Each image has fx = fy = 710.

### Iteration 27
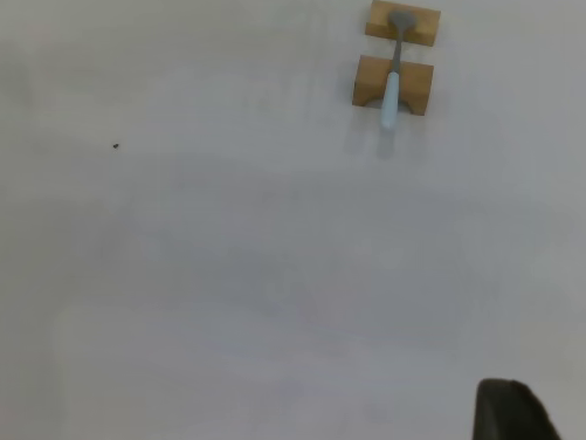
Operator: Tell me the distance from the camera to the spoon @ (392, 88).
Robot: Looks like 21.7 inches.
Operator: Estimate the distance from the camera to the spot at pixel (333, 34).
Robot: Somewhere near 24.9 inches.

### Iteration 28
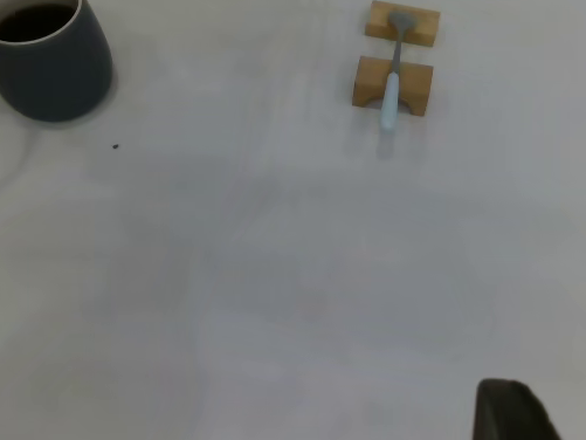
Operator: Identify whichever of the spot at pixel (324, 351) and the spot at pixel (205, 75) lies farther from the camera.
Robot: The spot at pixel (205, 75) sits farther back.

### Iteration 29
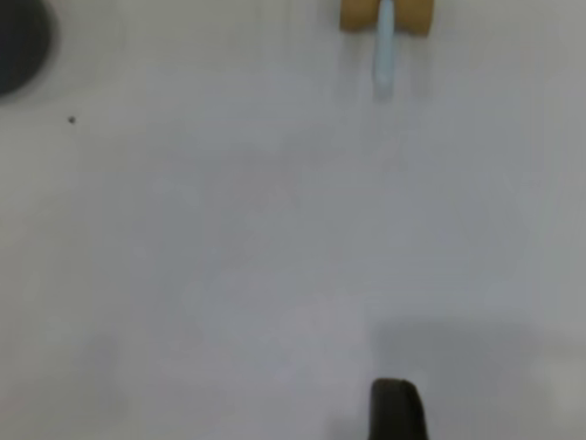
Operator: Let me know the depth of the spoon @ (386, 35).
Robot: Looks like 17.7 inches.
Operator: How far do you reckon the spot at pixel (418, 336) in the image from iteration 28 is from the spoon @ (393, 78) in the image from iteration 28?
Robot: Approximately 7.9 inches.
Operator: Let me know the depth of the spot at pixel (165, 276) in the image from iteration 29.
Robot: Its depth is about 18.6 inches.
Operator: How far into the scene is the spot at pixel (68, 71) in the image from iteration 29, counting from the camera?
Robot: It's roughly 19.8 inches from the lens.
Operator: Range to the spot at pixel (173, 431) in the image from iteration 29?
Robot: The camera is 17.9 inches from the spot at pixel (173, 431) in the image from iteration 29.
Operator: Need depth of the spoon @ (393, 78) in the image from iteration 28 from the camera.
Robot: The depth is 21.9 inches.
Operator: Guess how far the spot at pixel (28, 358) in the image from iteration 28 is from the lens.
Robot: About 18.9 inches from the camera.
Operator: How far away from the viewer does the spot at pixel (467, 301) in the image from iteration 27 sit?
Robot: About 19.9 inches.
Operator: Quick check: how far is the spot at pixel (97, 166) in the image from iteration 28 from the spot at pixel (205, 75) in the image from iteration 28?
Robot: Looks like 4.8 inches.
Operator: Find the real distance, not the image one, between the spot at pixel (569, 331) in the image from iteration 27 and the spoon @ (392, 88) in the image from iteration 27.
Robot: Roughly 8.6 inches.
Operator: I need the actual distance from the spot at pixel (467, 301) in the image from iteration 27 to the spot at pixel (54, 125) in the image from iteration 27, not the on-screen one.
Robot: Roughly 13.8 inches in a straight line.
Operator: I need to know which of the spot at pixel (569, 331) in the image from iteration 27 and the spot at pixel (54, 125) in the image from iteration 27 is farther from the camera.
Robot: The spot at pixel (54, 125) in the image from iteration 27 is the farther one.
